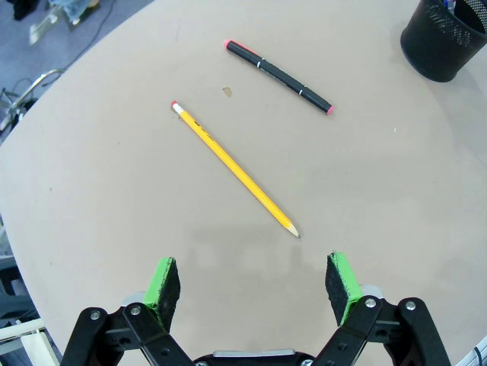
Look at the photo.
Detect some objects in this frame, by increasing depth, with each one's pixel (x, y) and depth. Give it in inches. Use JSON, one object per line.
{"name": "black mesh pen holder", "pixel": [437, 41], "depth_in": 7.1}
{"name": "black marker pen", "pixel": [243, 52], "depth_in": 10.3}

